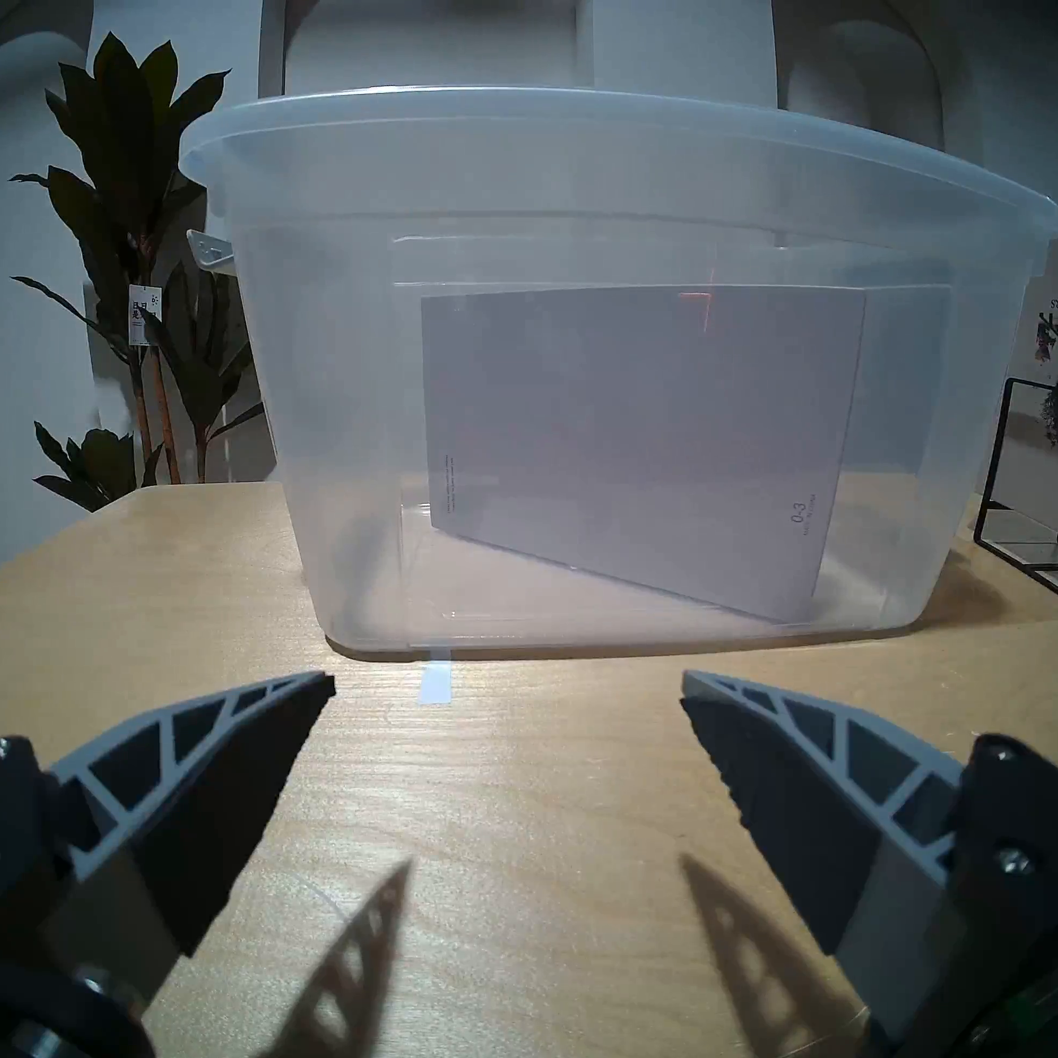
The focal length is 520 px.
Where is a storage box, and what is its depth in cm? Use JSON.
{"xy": [369, 206], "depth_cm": 16.7}
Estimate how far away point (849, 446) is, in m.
0.219
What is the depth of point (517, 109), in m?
0.151
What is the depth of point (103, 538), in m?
0.398
